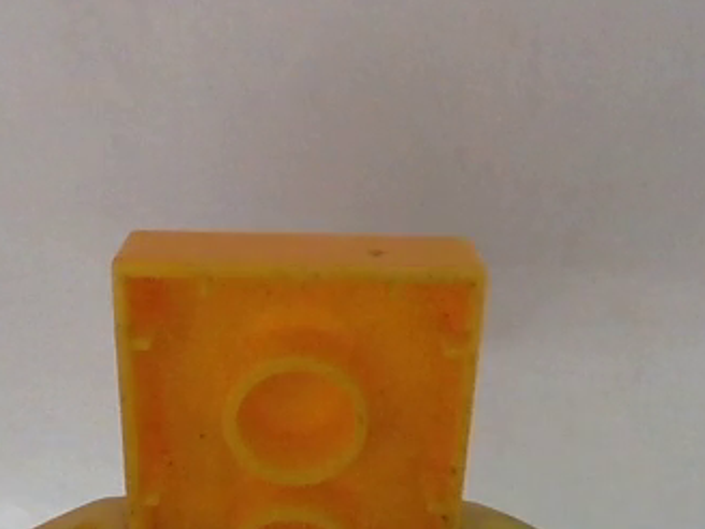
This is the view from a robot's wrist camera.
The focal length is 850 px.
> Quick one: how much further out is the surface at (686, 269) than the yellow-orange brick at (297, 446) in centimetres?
7.0
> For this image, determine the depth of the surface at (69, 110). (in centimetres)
14.2
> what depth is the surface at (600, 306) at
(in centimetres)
14.7
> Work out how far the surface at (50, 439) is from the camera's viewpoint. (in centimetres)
15.3
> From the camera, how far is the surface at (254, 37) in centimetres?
14.0
